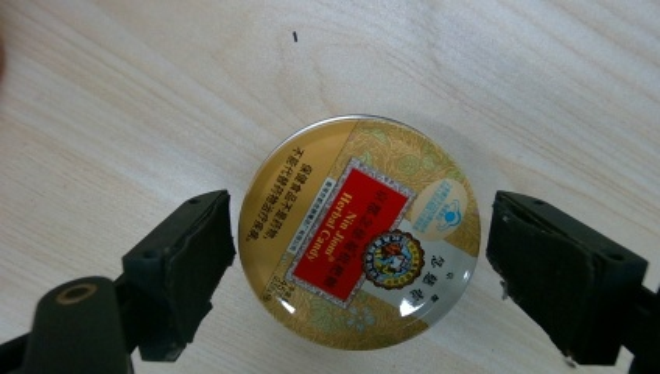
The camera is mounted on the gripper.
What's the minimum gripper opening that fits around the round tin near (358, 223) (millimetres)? 68
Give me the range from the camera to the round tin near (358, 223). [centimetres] 9.6
